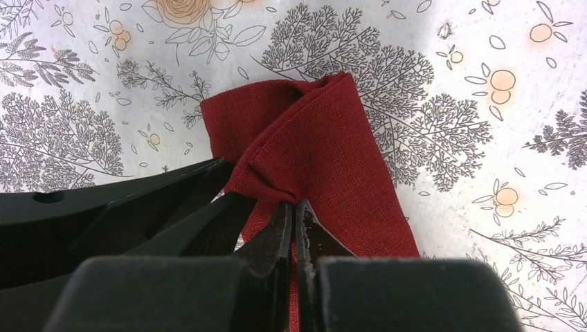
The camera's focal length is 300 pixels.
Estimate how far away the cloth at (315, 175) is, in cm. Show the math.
Real span ≈ 6.5 cm
Endpoints: (257, 198), (378, 152)
Span in the image = √((378 - 257)² + (198 - 152)²) = 129 px
Distance from the camera = focal length × real span / span in the image = 300 × 6.5 / 129 = 15.1 cm
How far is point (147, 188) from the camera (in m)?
0.126
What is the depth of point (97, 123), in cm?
20.6
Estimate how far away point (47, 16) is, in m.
0.194
